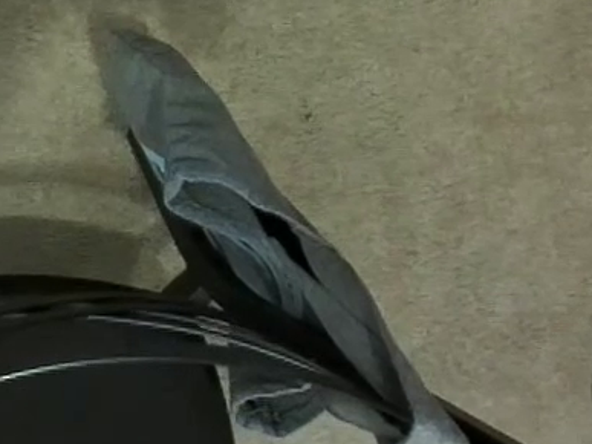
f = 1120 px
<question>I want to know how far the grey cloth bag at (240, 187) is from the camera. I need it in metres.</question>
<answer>0.831 m</answer>
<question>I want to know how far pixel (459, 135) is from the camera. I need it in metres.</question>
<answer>1.639 m</answer>
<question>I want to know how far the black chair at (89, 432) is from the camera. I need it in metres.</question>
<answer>1.024 m</answer>
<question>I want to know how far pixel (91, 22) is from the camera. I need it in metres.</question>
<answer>1.386 m</answer>
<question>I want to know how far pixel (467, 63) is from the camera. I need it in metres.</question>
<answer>1.603 m</answer>
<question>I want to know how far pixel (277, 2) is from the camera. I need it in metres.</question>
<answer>1.473 m</answer>
